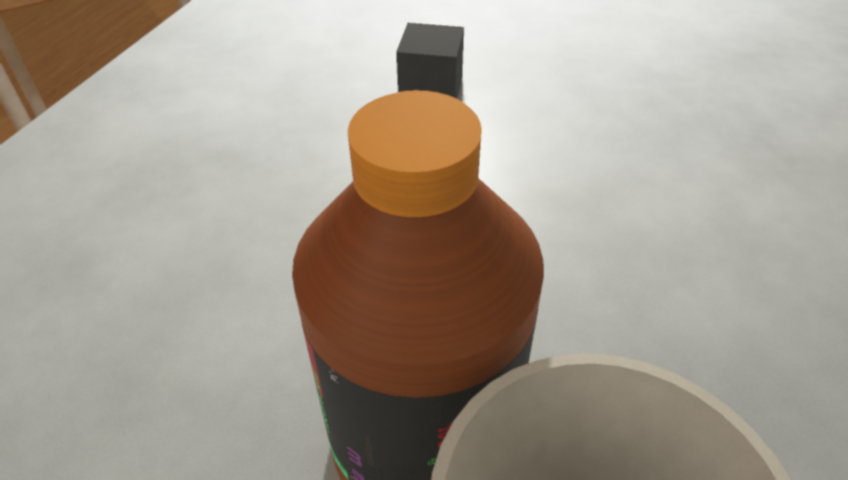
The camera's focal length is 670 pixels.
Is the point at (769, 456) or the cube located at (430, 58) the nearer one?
the point at (769, 456)
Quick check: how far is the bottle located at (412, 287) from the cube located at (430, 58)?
around 25.0 cm
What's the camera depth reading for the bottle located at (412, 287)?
around 15.4 cm
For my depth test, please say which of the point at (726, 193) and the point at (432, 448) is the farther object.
the point at (726, 193)
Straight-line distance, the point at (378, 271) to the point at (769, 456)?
around 9.7 cm
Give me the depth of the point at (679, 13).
around 47.6 cm
